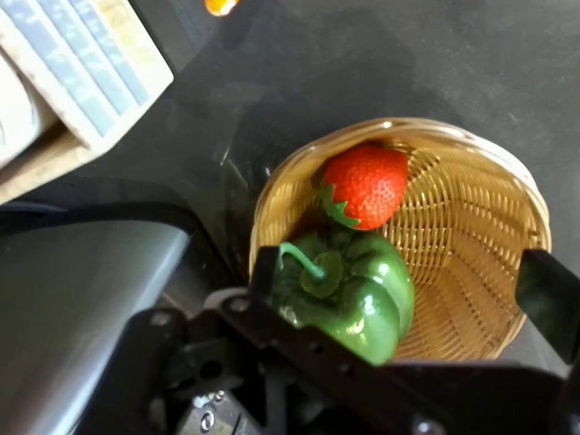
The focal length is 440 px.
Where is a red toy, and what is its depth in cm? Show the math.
Position in the image: (371, 185)
Opposite edges: (336, 202), (407, 166)
Apparent size = √((407 - 336)² + (202 - 166)²) = 80 px
True size ≈ 4.3 cm
Depth = focal length × true size / apparent size = 440 × 4.3 / 80 = 23.6 cm
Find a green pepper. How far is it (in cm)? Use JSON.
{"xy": [364, 296], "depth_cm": 22.3}
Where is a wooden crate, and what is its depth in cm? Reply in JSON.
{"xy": [84, 54], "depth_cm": 18.4}
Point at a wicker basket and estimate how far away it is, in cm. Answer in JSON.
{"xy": [471, 285], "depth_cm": 28.2}
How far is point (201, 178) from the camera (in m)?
0.285
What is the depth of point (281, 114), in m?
0.253
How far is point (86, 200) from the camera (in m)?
0.305
